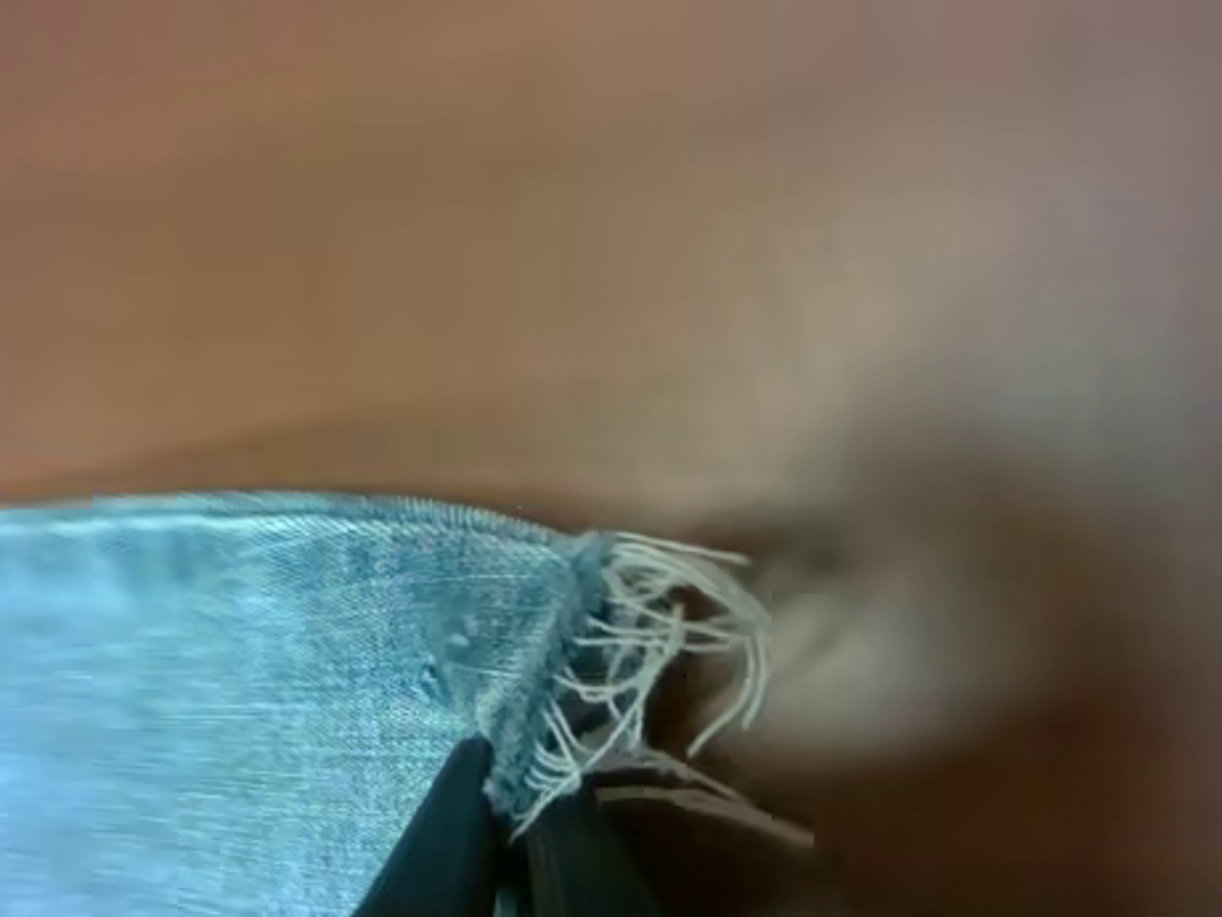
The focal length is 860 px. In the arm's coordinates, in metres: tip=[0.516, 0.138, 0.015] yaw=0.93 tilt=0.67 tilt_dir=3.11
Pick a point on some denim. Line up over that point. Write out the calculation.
Denim: pixel (147, 693)
Where the gripper would land: (568, 755)
Offset right in the image ≈ -0.074 m
Offset up in the image ≈ 0.004 m
Image right, in the arm's axes = (cos(yaw), sin(yaw)) = (cos(0.93), sin(0.93)) = (0.598, 0.802)
Image up, in the arm's axes = (-sin(yaw), cos(yaw)) = (-0.802, 0.598)
Move = offset right · image right + offset up · image up = -0.074 · (0.598, 0.802) + 0.004 · (-0.802, 0.598) = (-0.047, -0.057) m
New position = tip + move = (0.516, 0.138) + (-0.047, -0.057) = (0.469, 0.081) m
Distance to move = √((-0.047)² + (-0.057)²) = 0.074 m
Lined up to begin with (within 0.02 m)? 0.074 ≥ 0.02, so no
